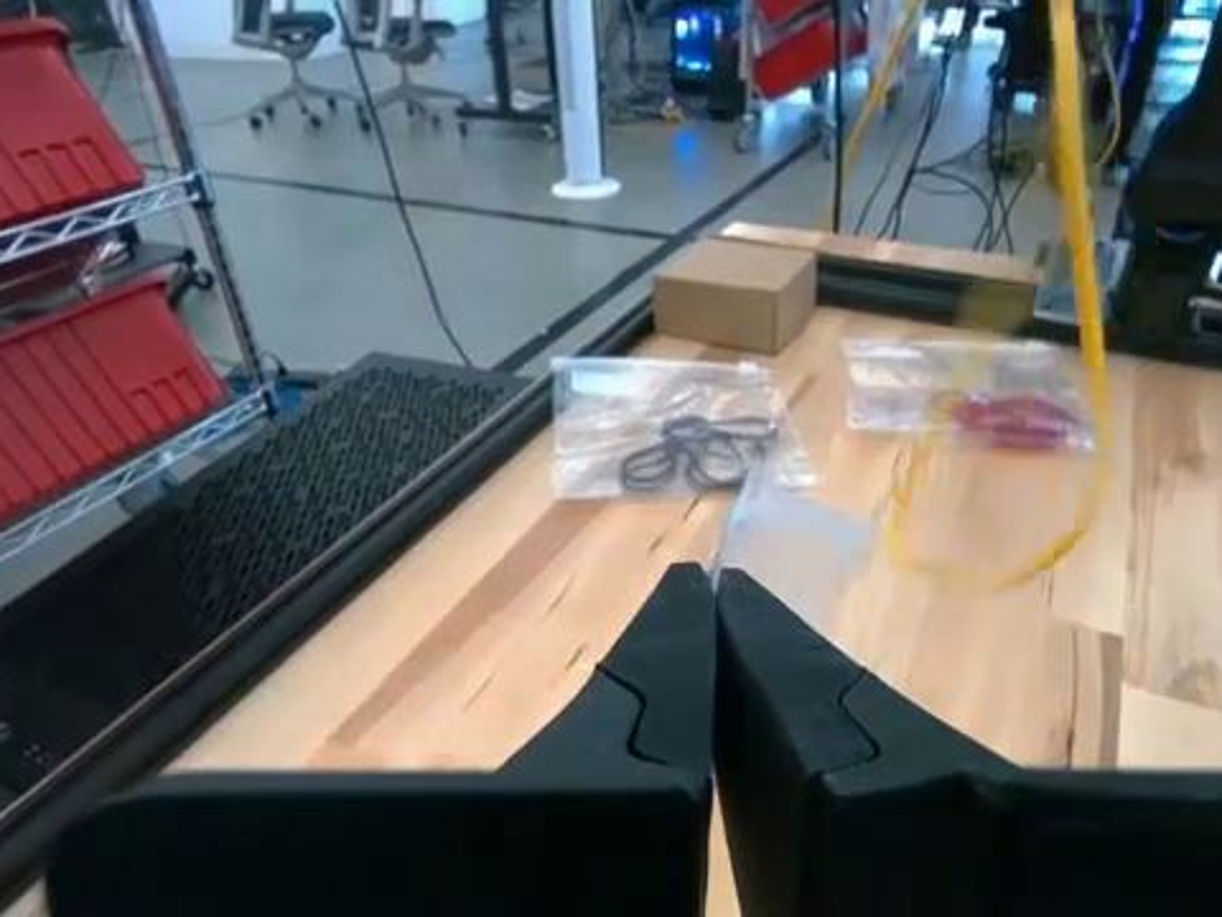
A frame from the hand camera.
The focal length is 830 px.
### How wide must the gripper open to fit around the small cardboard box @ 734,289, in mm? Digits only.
136

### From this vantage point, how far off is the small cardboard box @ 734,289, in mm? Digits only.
641

